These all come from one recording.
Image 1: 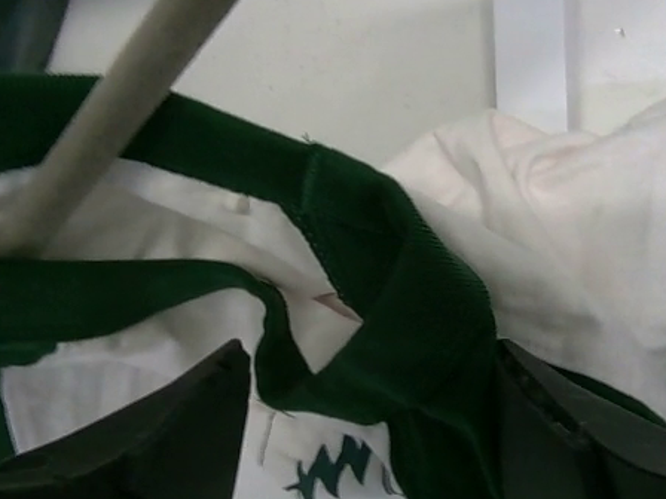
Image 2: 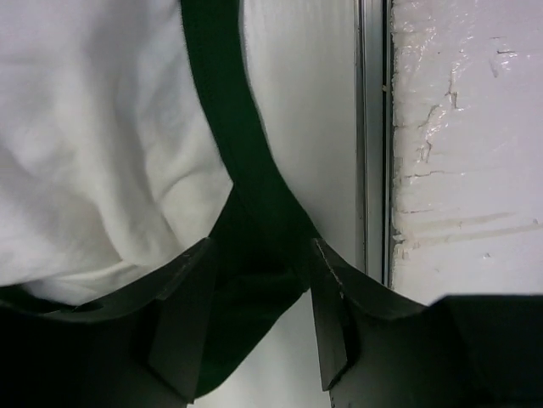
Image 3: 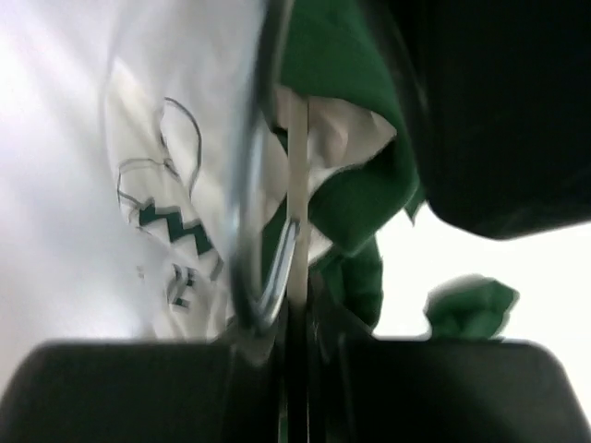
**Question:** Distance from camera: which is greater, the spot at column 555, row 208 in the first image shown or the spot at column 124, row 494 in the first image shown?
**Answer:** The spot at column 555, row 208 in the first image shown

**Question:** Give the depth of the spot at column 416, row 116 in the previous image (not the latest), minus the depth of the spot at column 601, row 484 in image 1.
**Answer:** 8.9 cm

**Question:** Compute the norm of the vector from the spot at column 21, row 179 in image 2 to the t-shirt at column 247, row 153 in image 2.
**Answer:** 9.3 cm

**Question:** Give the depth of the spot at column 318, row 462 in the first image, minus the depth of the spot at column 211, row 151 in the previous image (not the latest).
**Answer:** 7.5 cm

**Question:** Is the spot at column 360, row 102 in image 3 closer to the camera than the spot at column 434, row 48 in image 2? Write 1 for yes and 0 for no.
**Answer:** 1

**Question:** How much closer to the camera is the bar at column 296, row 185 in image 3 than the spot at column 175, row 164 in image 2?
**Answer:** 3.3 cm

